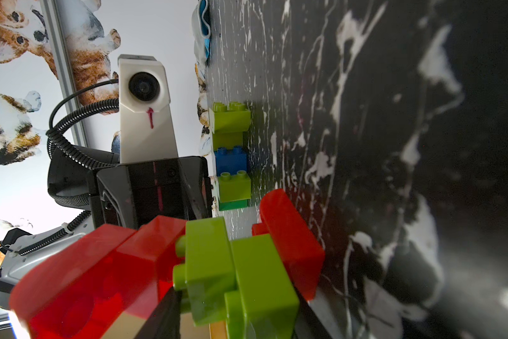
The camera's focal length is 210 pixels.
- fingers -> the red lego brick at x=300, y=251: lateral, vertical, depth? (in centimeters) Reply in plain English.
- 2.5 centimeters to the right, 2.5 centimeters up and 0.1 centimeters forward in the gripper frame.
